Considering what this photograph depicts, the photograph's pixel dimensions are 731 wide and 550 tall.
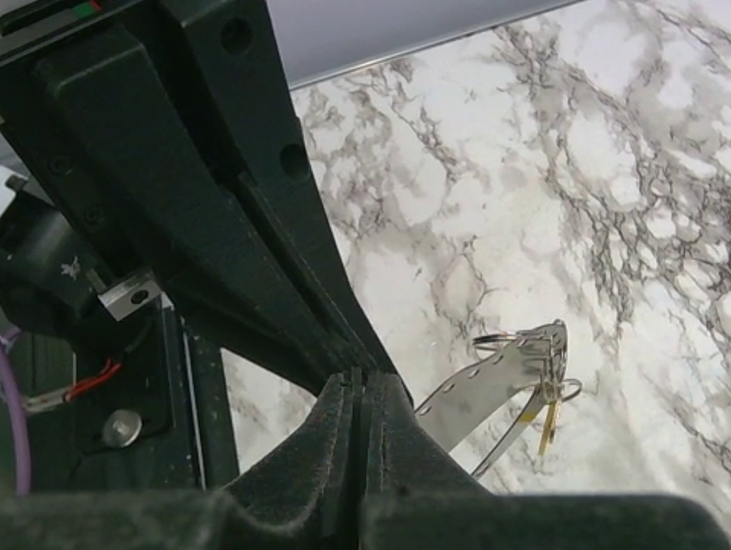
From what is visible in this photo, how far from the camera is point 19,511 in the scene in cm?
3.3

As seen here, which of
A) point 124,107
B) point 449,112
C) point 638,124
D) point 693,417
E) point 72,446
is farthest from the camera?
point 449,112

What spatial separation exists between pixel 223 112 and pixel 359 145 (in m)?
0.44

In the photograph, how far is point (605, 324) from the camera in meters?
0.42

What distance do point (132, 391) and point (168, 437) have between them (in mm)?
49

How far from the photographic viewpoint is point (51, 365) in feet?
1.62

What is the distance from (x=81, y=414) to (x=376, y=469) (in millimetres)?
437

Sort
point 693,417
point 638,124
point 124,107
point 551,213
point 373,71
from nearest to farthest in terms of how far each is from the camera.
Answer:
point 124,107 < point 693,417 < point 551,213 < point 638,124 < point 373,71

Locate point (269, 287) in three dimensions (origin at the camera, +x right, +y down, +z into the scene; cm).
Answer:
(-2.5, 0.3, 15.6)

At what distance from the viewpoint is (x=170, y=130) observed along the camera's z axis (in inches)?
5.34

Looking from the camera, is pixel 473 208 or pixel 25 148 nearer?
pixel 25 148

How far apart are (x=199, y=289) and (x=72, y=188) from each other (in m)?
0.04

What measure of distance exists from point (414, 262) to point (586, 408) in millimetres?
175

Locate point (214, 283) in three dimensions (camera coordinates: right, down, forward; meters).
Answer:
(-0.041, 0.002, 0.165)

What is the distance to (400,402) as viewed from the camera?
0.12 meters

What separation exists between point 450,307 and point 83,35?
0.36 m

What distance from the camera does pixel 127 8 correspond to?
5.11 inches

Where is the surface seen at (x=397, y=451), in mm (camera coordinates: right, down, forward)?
(5, 27, 90)

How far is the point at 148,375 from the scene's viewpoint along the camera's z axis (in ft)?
1.51

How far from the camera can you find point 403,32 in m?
0.68

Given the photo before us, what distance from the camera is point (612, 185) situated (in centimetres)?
49.0

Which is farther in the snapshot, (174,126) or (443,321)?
(443,321)
